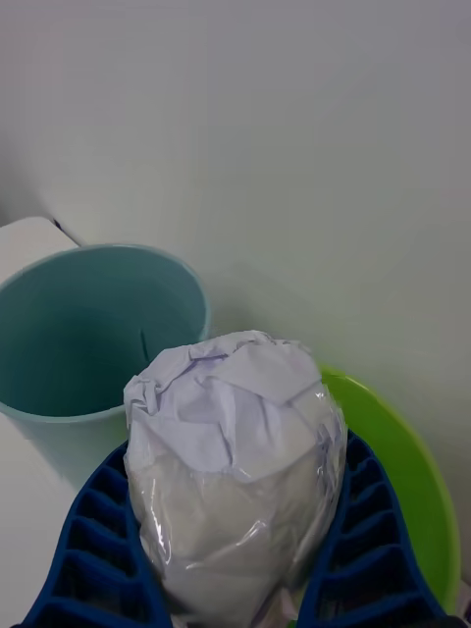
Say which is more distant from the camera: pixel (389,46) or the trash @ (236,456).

pixel (389,46)

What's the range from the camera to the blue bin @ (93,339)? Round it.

40 cm

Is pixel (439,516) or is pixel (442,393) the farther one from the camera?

pixel (442,393)

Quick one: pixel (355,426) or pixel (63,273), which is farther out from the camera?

pixel (63,273)

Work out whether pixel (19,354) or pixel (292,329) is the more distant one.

pixel (292,329)

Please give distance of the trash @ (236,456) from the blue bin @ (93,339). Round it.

34 cm

